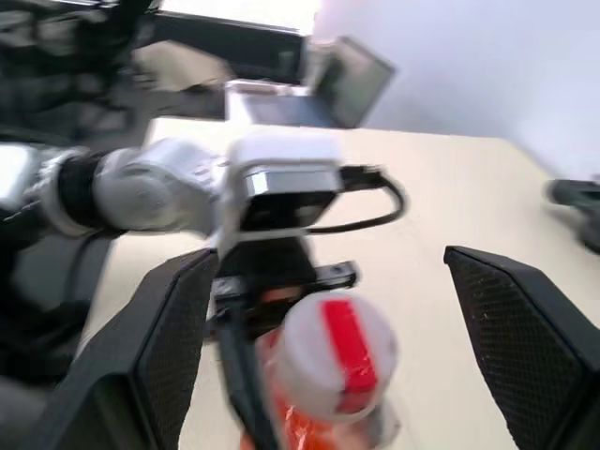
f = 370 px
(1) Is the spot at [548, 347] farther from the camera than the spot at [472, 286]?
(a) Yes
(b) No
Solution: b
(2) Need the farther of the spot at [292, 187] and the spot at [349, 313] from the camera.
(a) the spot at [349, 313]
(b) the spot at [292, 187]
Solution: b
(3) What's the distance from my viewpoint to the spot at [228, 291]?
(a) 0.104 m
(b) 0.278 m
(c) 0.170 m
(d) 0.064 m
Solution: c
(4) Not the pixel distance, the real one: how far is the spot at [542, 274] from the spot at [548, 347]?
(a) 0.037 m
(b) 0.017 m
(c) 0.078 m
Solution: b
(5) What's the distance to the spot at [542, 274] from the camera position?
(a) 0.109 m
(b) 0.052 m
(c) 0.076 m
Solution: c
